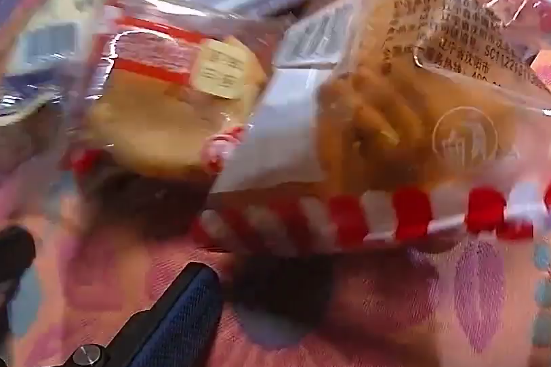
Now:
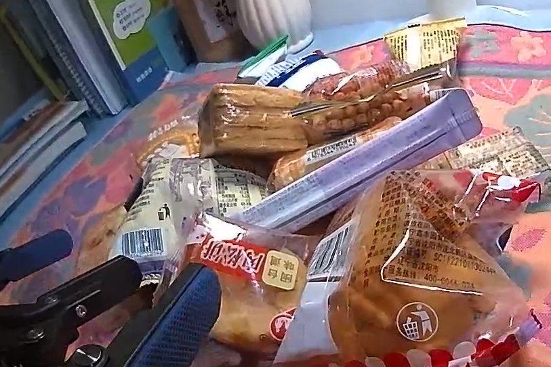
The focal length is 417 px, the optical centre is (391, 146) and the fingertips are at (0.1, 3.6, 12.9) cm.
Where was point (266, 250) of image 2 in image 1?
[203, 39]
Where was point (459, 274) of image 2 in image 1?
[514, 83]
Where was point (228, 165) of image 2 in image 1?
out of view
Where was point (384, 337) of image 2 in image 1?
[395, 162]
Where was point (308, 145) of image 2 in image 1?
out of view
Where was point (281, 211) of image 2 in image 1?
out of view
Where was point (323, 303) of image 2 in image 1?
[309, 97]
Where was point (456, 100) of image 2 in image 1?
out of view
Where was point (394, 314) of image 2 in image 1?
[414, 128]
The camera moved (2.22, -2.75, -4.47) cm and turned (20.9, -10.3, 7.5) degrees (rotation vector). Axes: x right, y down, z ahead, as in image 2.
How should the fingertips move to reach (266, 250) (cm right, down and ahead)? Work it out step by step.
Same point in image 1: (203, 39)
Lens distortion: too large to triangulate
Estimated depth ≈ 17.4 cm
Right of the camera ≈ -5.5 cm
Down from the camera ≈ 4.6 cm
From the fingertips = (right, down, depth) − fingertips = (-5.5, 4.6, 17.4) − (0.1, 3.6, 12.9) = (-5.6, 1.0, 4.5) cm
Is that point where the fingertips would close? no
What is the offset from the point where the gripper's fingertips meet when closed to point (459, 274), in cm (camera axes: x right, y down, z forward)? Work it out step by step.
Same point in image 1: (514, 83)
Lens distortion: small
Without the rotation = (514, 83) rotated by (-20.9, 10.3, -7.5) degrees = (603, 216)
Disparity in x = 603 − 459 = 144 px
Pixels from centre = 603 − 391 = 212 px
Depth = (focal length × move right − pixels from centre × move ahead) / disparity = (417 × 2.22 − 212 × (-4.47)) / 144 = (925.74 − (-947.64)) / 144 = 1873.38 / 144 = 13.0 cm
Right of the camera ≈ 2.2 cm
Down from the camera ≈ 4.2 cm
From the fingertips = (right, down, depth) − fingertips = (2.2, 4.2, 13.0) − (0.1, 3.6, 12.9) = (2.1, 0.6, 0.1) cm
Is that point where the fingertips would close? maybe
